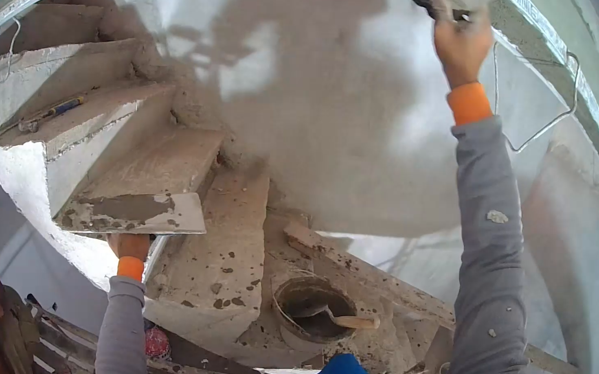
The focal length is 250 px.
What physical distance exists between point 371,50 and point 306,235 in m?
0.883

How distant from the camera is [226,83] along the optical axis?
3.200ft

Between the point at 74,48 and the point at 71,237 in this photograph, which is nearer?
the point at 71,237

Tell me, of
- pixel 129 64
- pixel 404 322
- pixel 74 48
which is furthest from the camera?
pixel 404 322

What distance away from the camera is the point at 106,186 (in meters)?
0.547

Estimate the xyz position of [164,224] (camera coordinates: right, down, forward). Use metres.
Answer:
(-0.249, 0.069, 0.411)

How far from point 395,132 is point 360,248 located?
746 millimetres

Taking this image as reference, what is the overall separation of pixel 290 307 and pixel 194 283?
300mm

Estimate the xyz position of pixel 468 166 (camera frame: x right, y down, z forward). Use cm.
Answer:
(20.7, -2.7, 25.3)

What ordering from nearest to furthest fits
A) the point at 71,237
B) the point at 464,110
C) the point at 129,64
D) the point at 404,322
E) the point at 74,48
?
1. the point at 464,110
2. the point at 71,237
3. the point at 74,48
4. the point at 129,64
5. the point at 404,322

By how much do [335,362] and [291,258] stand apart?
0.561 metres

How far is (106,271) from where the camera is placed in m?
0.454

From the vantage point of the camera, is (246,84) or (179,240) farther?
(246,84)

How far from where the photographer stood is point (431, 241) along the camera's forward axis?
5.211ft

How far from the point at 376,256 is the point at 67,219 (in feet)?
5.329

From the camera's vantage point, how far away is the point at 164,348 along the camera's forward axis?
187.5 cm

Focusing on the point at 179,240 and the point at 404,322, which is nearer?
the point at 179,240

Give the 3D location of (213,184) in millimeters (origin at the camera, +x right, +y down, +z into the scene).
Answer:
(-376, -15, 1054)

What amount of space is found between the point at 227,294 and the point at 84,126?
55.5 centimetres

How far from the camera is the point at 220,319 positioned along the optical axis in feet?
1.789

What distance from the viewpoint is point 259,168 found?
1245 millimetres

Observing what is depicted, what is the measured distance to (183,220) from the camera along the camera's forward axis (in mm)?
437

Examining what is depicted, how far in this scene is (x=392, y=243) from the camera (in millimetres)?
1552
